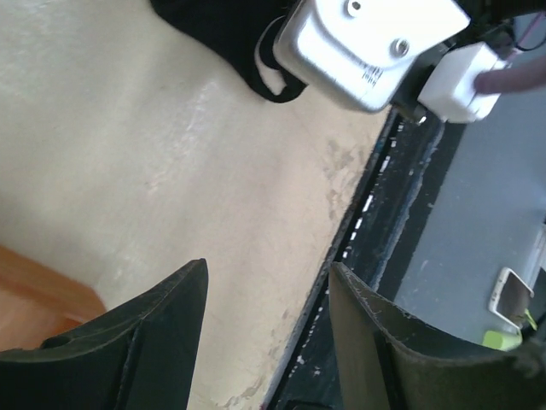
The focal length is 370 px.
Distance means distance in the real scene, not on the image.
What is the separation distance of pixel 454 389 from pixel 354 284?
66mm

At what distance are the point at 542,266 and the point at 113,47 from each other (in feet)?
2.949

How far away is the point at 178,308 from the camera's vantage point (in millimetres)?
106

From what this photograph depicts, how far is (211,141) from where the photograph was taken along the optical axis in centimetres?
26.2

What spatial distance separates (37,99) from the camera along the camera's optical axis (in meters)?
0.198

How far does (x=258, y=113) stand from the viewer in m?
0.281

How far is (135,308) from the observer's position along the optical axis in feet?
0.309

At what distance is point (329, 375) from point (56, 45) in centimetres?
36.6

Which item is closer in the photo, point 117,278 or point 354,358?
point 354,358

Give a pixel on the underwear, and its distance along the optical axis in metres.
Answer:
[209, 26], 0.240 metres

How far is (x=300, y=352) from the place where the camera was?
35.4 cm

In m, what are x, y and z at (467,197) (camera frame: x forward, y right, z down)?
(0.492, 0.266, -0.010)

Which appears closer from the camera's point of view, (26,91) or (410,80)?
(410,80)

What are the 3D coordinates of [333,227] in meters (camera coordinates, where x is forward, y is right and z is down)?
(0.355, 0.059, 0.022)

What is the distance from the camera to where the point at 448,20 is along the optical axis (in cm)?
11.4

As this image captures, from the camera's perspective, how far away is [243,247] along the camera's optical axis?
29.5cm

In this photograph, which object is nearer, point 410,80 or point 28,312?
point 410,80

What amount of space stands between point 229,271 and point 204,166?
3.37 inches
